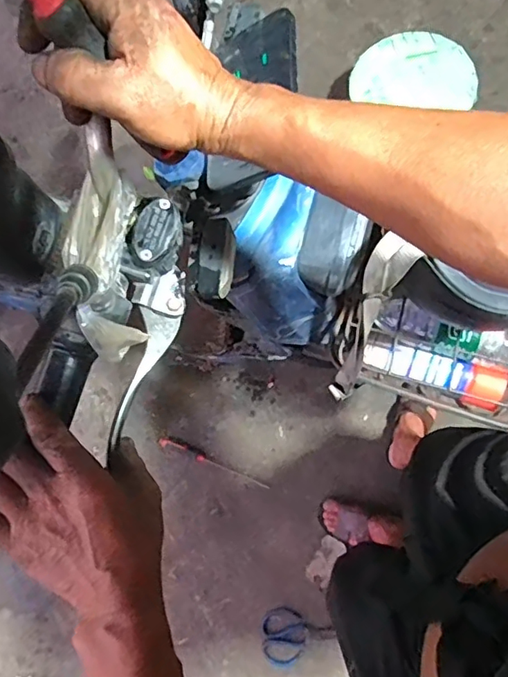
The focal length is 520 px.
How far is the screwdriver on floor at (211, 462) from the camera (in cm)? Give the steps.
Opposite edges: (158, 439), (268, 485)
Actual size ≈ 30.5 cm
Apparent size = √((268 − 158)² + (485 − 439)²) = 119 px
Depth = focal length × actual size ÷ apparent size = 520 × 30.5 ÷ 119 = 133.3 cm
